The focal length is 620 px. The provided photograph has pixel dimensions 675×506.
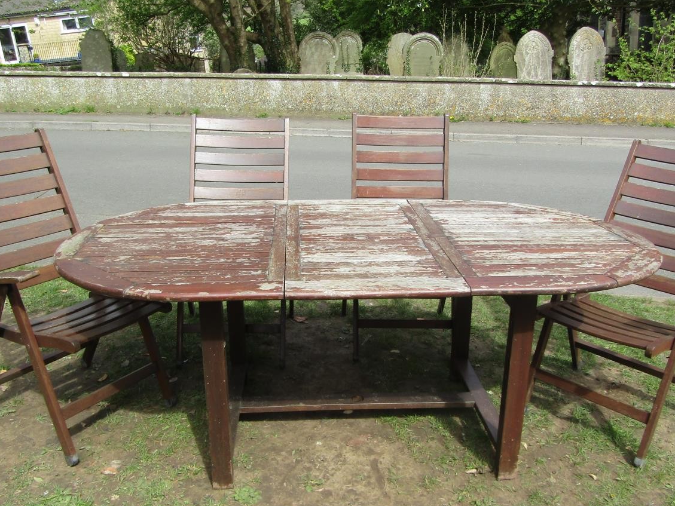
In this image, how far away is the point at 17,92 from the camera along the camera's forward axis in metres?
12.3

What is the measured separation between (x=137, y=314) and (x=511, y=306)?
1583 millimetres

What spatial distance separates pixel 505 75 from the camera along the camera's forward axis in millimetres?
15164

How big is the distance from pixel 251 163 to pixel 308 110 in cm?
850

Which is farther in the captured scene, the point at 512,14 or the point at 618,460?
the point at 512,14

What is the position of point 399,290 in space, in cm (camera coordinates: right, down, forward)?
(20, 12, 199)

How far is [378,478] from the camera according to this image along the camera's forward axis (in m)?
2.45

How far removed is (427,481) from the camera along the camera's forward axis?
2432 millimetres

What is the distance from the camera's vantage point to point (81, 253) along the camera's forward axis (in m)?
2.36

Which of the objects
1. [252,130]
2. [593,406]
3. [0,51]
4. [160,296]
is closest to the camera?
[160,296]

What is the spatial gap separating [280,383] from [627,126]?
1009 centimetres

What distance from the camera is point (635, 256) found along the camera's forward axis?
235 cm

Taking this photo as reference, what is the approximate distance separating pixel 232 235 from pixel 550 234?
1.34 meters

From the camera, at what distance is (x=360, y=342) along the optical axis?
365 cm

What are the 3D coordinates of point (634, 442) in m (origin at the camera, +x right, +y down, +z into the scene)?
(1.29, 0.83, 2.70)

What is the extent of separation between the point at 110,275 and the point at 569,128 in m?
10.3

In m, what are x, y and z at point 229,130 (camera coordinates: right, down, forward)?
(-0.65, -0.73, 3.73)

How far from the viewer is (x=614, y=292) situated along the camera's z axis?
13.9ft

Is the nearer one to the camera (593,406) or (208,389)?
(208,389)

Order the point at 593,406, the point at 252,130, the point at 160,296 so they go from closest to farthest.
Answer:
the point at 160,296
the point at 593,406
the point at 252,130

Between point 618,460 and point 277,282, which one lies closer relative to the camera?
point 277,282

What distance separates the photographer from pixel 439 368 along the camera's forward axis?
11.0 ft

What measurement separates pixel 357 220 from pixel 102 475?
153cm
